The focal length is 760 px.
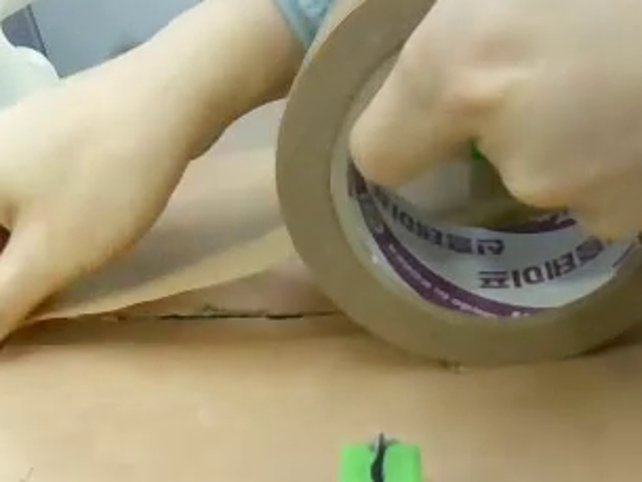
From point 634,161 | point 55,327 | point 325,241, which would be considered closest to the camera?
point 634,161

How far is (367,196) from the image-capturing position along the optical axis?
19.5 cm

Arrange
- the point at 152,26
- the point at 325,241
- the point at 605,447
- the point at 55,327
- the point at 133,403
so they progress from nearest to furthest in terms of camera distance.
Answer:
the point at 605,447 < the point at 325,241 < the point at 133,403 < the point at 55,327 < the point at 152,26

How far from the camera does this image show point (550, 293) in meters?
0.190

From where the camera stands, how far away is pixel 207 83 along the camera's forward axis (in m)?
0.230

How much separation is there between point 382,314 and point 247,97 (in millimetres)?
86

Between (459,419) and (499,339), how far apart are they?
0.081 feet

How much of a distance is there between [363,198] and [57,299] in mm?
128

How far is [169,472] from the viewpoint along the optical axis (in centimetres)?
18.6

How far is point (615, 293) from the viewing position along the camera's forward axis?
183mm

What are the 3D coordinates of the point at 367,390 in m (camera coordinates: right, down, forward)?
(0.012, 0.040, 0.198)

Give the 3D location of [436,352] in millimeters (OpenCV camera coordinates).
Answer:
(31, 30, 197)

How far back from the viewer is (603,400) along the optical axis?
17.5 centimetres

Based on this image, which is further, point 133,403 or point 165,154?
point 165,154

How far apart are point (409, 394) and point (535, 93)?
0.093 metres

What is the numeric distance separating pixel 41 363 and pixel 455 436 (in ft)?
0.468

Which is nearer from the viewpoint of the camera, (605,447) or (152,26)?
(605,447)

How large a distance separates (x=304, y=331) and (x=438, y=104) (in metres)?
0.102

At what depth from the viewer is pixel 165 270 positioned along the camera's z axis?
262 millimetres

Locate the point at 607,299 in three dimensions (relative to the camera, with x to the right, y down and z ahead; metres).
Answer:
(0.074, 0.015, 0.184)

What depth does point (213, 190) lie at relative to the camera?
0.321 metres

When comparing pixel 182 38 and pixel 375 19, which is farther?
pixel 182 38

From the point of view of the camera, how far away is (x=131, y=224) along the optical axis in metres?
0.238
